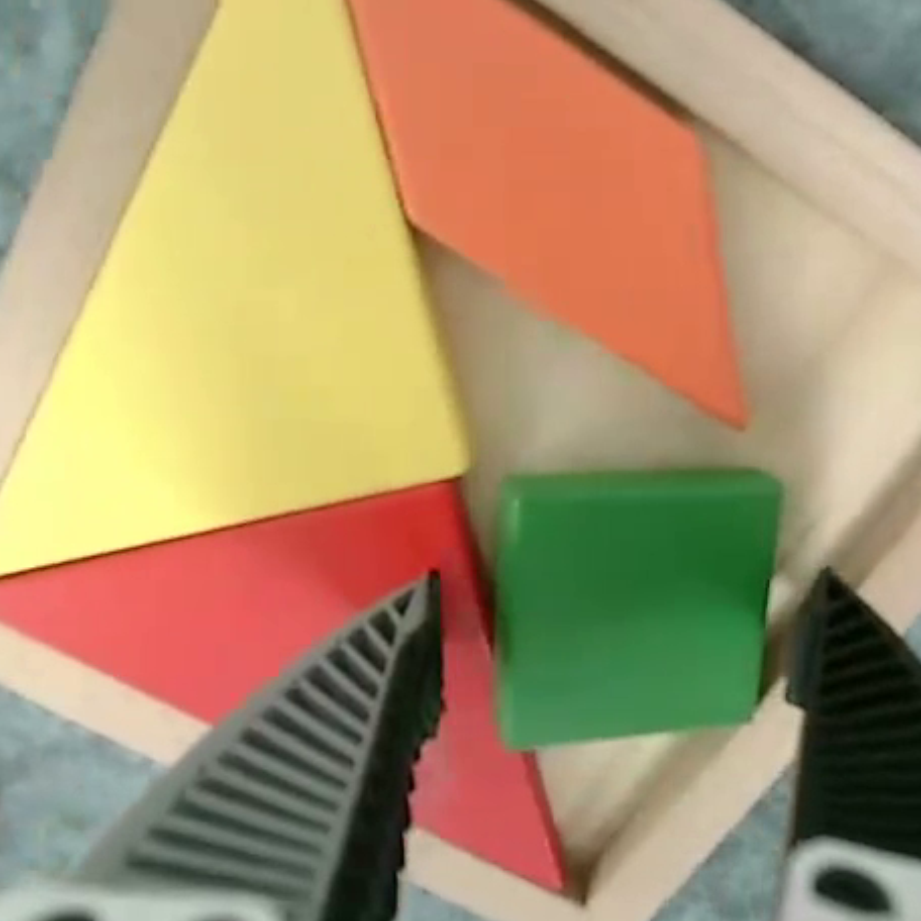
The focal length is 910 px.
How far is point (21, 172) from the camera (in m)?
0.112
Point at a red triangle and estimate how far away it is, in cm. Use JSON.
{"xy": [253, 627], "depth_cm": 12.3}
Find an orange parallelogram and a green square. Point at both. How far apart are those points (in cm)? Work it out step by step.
Orange parallelogram: pixel (558, 200), depth: about 10.4 cm
Green square: pixel (635, 600), depth: about 11.8 cm
Gap in the image plane: about 4.8 cm
Depth gap = 11.8 - 10.4 = 1.4 cm
Distance = sqrt(gap in the image plane^2 + depth gap^2) = sqrt(4.8^2 + 1.4^2) = 5.0 cm
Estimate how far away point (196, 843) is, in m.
0.081
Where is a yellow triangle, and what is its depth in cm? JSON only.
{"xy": [253, 342], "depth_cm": 11.0}
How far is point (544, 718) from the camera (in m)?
0.122
